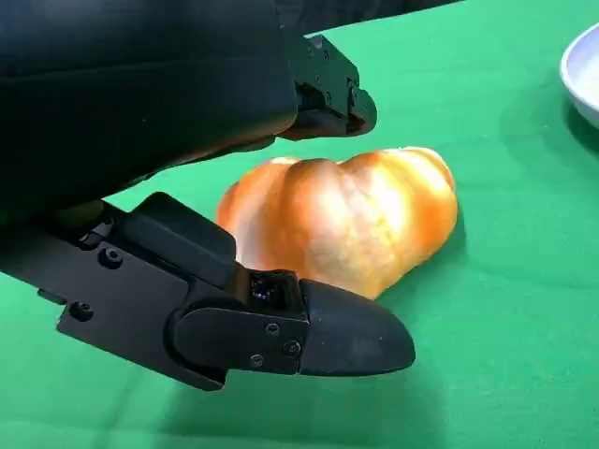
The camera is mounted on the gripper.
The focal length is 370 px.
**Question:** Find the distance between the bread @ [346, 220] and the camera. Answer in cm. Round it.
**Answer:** I'd say 15 centimetres.

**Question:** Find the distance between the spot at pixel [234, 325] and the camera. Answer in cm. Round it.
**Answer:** I'd say 8 centimetres.

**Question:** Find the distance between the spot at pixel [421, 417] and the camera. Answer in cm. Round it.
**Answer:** I'd say 14 centimetres.

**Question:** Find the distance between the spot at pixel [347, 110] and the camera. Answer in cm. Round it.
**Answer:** I'd say 13 centimetres.

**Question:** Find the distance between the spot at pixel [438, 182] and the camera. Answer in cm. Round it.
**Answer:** I'd say 17 centimetres.

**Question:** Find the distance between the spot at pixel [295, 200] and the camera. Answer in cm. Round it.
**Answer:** I'd say 15 centimetres.

